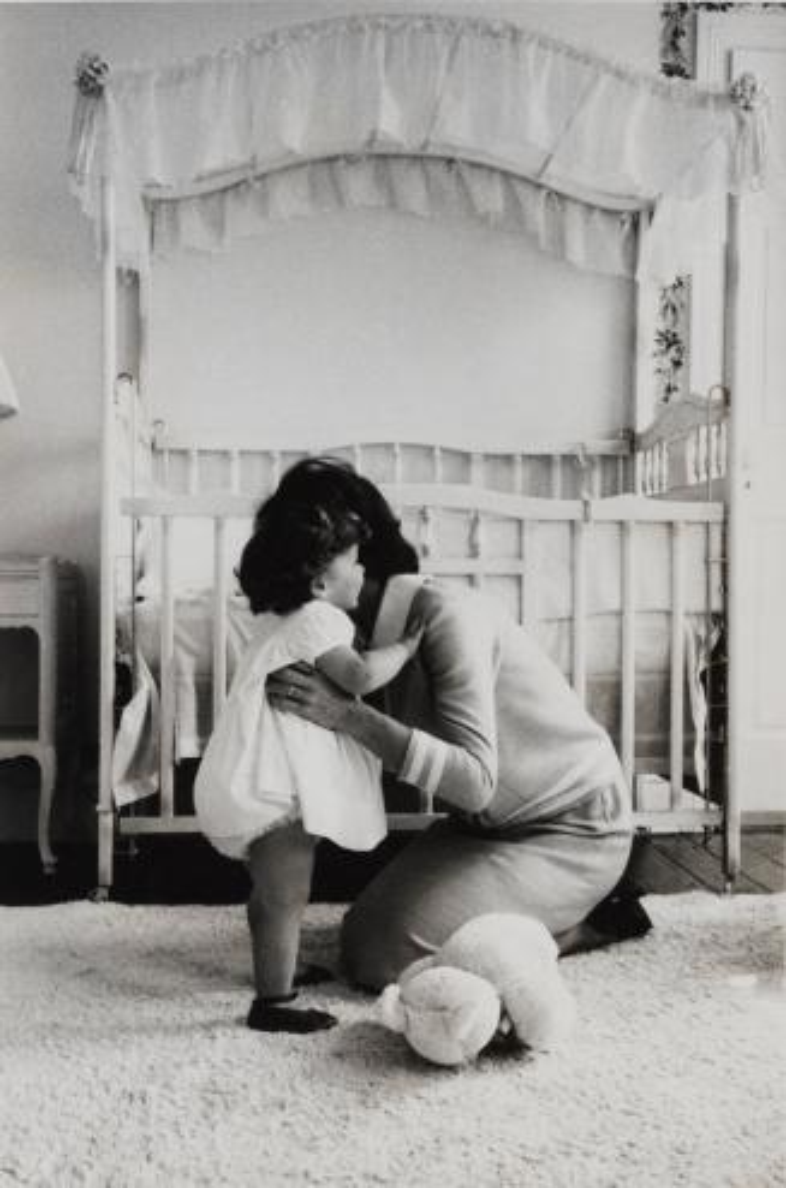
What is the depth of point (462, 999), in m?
1.465
